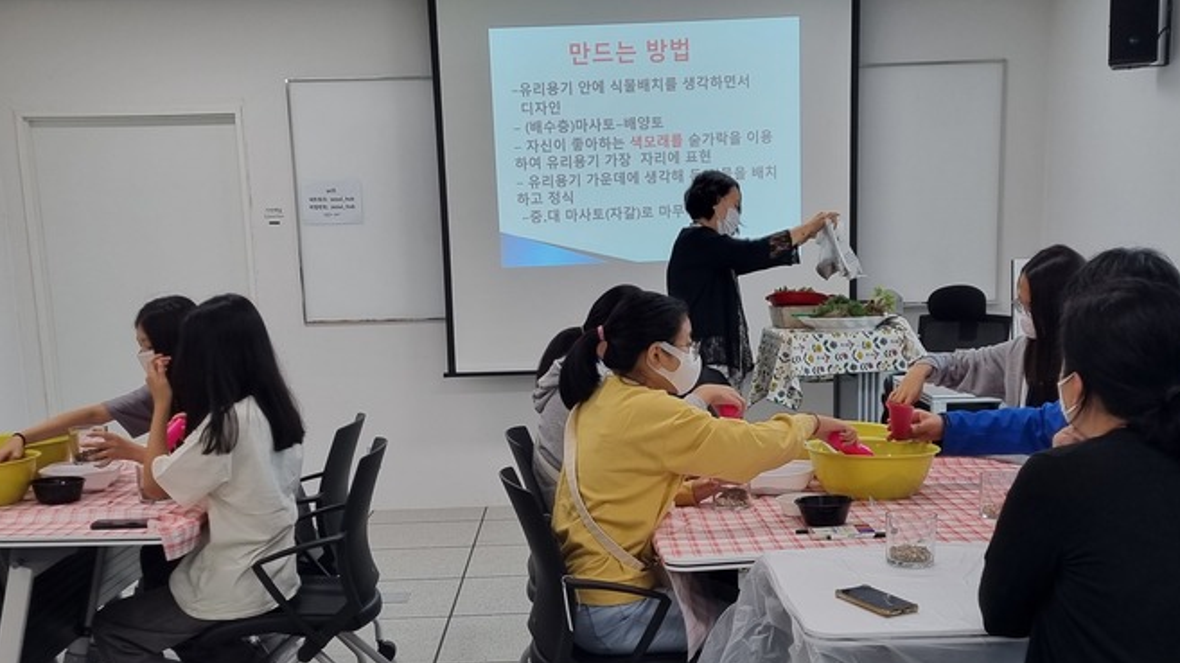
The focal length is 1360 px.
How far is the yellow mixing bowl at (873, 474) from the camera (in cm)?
346.9
